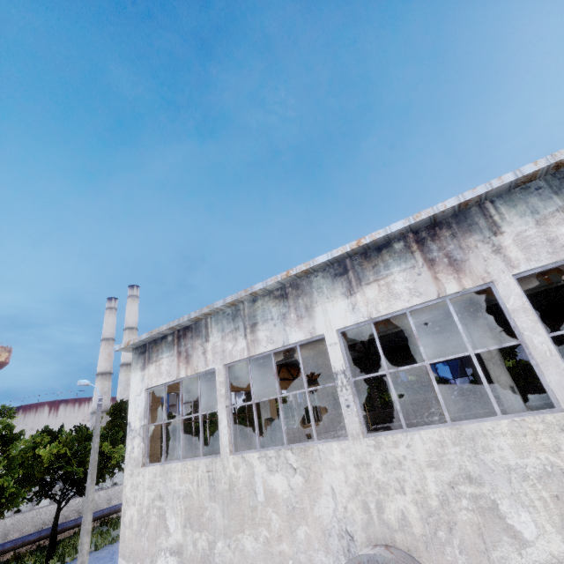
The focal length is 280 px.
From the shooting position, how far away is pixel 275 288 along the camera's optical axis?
30.1 ft

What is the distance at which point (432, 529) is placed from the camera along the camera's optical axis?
548 cm

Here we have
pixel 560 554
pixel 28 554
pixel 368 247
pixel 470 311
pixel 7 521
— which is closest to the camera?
pixel 560 554

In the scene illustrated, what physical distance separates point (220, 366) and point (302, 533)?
489 cm

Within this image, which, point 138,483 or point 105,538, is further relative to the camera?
point 105,538

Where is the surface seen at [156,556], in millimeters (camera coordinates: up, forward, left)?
(-8335, 8562, 3813)

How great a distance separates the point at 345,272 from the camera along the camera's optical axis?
8.05 m

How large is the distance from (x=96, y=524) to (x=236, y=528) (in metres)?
30.3

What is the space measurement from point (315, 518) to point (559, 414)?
5473 millimetres

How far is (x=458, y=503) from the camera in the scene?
17.7 ft

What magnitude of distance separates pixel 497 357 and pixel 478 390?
22.0m

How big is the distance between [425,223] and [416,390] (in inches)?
964

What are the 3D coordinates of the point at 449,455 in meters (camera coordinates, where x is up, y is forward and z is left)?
(-3.48, 5.66, -3.37)

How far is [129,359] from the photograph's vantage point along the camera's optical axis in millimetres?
46875

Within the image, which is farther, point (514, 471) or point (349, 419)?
point (349, 419)

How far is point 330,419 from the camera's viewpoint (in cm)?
2478

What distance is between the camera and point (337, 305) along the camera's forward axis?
7898 mm

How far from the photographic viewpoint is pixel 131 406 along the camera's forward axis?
11219mm

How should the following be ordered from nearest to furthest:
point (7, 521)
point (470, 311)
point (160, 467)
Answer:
1. point (470, 311)
2. point (160, 467)
3. point (7, 521)

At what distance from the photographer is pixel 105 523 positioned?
26.9 meters

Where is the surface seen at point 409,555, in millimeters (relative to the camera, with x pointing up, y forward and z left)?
(-5352, 5516, -2491)

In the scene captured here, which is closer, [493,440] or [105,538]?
[493,440]

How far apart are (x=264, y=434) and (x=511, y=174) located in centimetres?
1118
